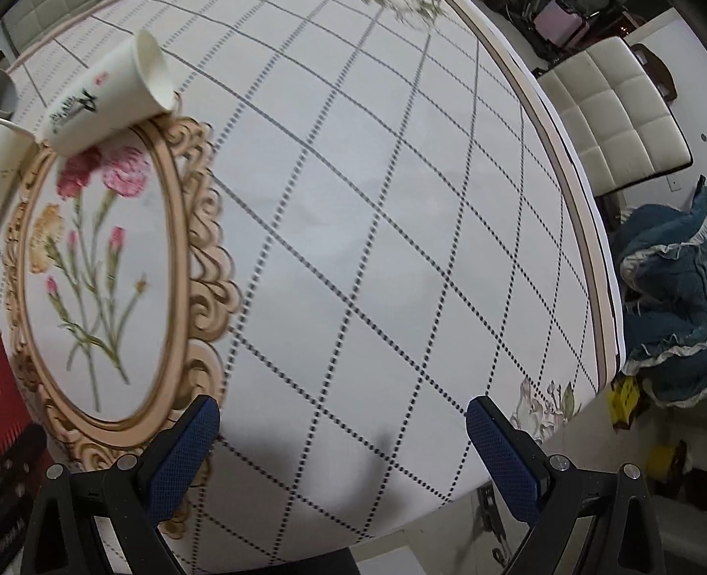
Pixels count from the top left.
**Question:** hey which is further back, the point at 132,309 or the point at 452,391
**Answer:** The point at 452,391

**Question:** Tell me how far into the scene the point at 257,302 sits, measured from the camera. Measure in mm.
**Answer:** Roughly 165mm

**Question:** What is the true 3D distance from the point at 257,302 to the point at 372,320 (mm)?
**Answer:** Roughly 68mm

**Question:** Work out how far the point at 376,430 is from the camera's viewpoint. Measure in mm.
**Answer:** Roughly 173mm

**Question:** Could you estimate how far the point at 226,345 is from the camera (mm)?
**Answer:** Roughly 158mm

